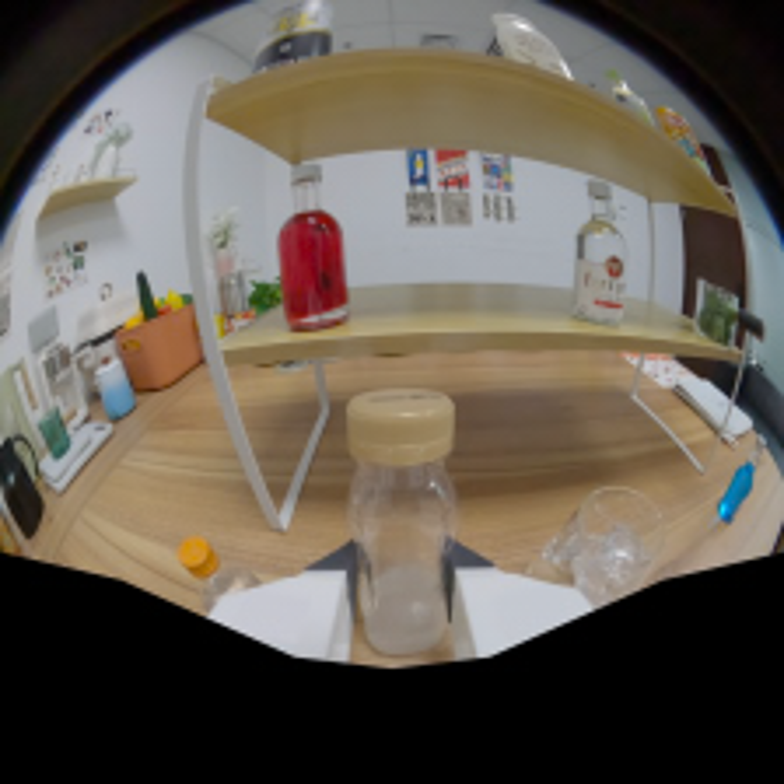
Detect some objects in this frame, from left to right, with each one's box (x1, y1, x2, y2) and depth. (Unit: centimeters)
orange basket: [116, 304, 203, 392], 47.6 cm
bottle with orange cap: [178, 536, 259, 612], 11.0 cm
red liquid bottle: [280, 164, 350, 332], 15.2 cm
clear glass cup: [542, 486, 665, 606], 13.1 cm
clear glass liquor bottle: [574, 178, 626, 326], 14.5 cm

